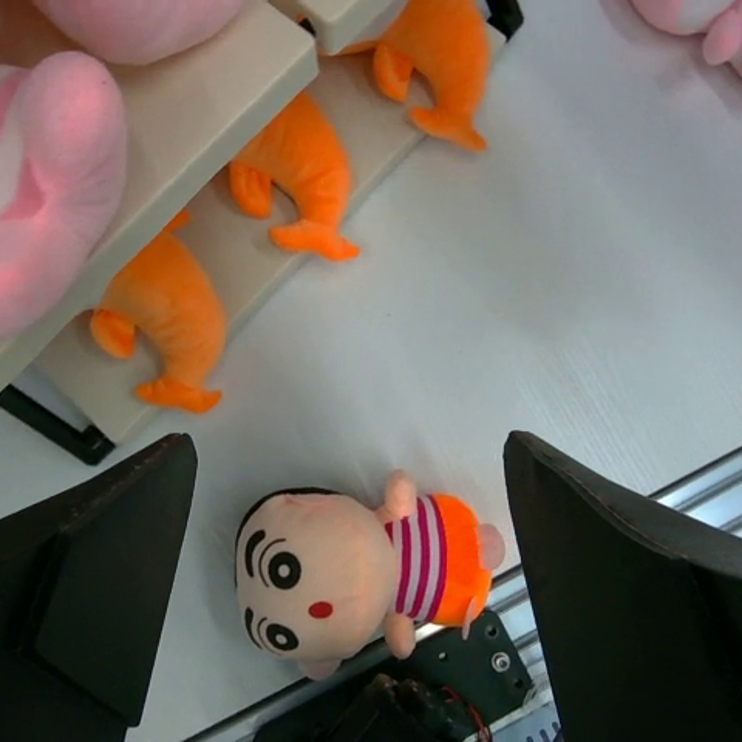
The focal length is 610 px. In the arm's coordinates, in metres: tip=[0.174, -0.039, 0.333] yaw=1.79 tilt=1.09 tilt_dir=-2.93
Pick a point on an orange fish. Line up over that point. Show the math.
Orange fish: pixel (161, 297)
Going straight down, the gripper lands at: (349, 486)
Gap right in the image ≈ -0.123 m
Gap up in the image ≈ 0.120 m
Image right, in the arm's axes = (cos(yaw), sin(yaw)) = (cos(1.79), sin(1.79)) = (-0.217, 0.976)
Image up, in the arm's axes = (-sin(yaw), cos(yaw)) = (-0.976, -0.217)
Move = gap right · image right + gap up · image up = -0.123 · (-0.217, 0.976) + 0.120 · (-0.976, -0.217) = (-0.090, -0.146) m
Target = tip + move = (0.174, -0.039) + (-0.090, -0.146) = (0.084, -0.185) m
Distance to move = √((-0.090)² + (-0.146)²) = 0.172 m
Lined up to begin with (within 0.02 m)? 0.172 ≥ 0.02, so no
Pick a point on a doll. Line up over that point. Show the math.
Doll: pixel (333, 571)
Going straight down, the gripper lands at: (349, 486)
Gap right in the image ≈ -0.010 m
Gap up in the image ≈ -0.053 m
Image right, in the arm's axes = (cos(yaw), sin(yaw)) = (cos(1.79), sin(1.79)) = (-0.217, 0.976)
Image up, in the arm's axes = (-sin(yaw), cos(yaw)) = (-0.976, -0.217)
Move = gap right · image right + gap up · image up = -0.010 · (-0.217, 0.976) + (-0.053) · (-0.976, -0.217) = (0.054, 0.002) m
Target = tip + move = (0.174, -0.039) + (0.054, 0.002) = (0.228, -0.037) m
Distance to move = √(0.054² + 0.002²) = 0.054 m
Lined up to begin with (within 0.02 m)? 0.054 ≥ 0.02, so no
